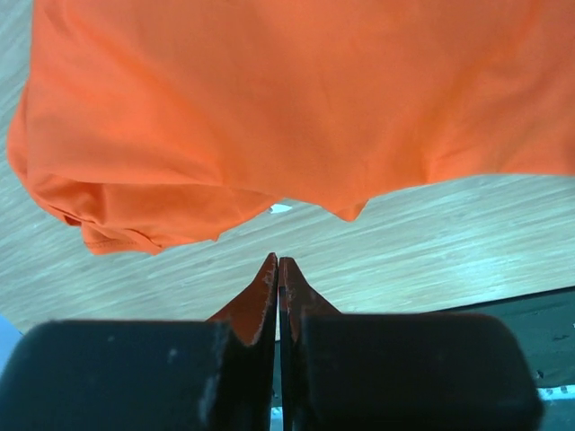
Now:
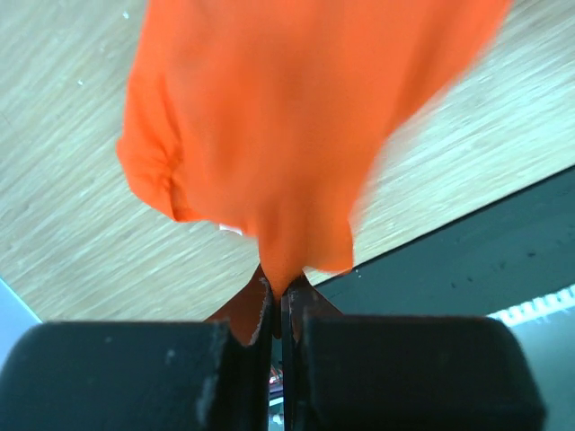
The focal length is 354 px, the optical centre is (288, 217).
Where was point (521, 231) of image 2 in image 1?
hidden
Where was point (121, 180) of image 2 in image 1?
hidden
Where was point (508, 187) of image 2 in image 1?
[477, 297]
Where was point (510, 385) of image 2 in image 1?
on the gripper
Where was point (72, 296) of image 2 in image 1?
[36, 308]
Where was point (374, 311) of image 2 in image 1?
hidden
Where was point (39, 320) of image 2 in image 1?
[7, 319]
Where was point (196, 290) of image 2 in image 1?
hidden
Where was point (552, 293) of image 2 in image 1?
hidden
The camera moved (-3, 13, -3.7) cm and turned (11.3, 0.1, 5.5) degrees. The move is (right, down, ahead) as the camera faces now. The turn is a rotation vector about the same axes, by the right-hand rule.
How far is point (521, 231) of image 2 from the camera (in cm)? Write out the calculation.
In image 1: hidden, so can't triangulate
Estimated depth ≈ 31.3 cm
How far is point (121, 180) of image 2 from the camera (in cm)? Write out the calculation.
In image 1: hidden, so can't triangulate
Estimated depth ≈ 37.0 cm
